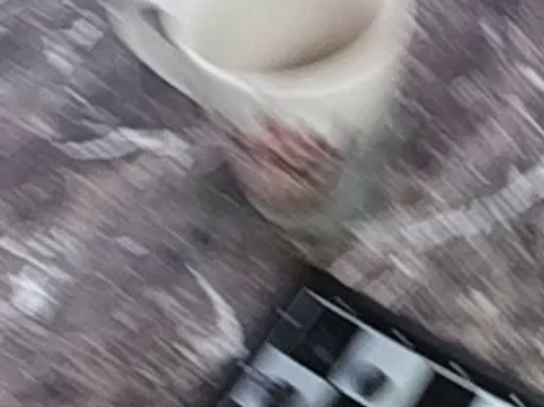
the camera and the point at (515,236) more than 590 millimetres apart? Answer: nope
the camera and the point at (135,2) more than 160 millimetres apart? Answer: yep
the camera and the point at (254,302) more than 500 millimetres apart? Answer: nope
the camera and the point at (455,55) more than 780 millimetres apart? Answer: nope
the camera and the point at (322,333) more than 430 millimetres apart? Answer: nope
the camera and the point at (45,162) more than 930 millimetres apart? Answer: nope
